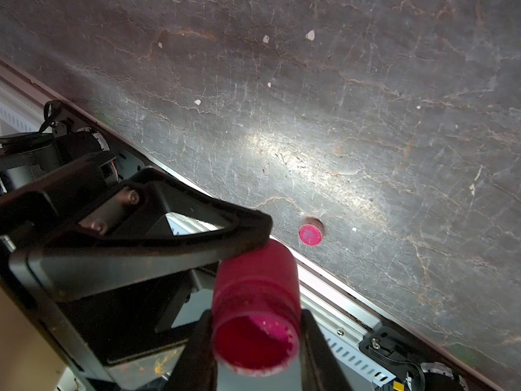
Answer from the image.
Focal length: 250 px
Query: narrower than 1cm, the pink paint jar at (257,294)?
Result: No.
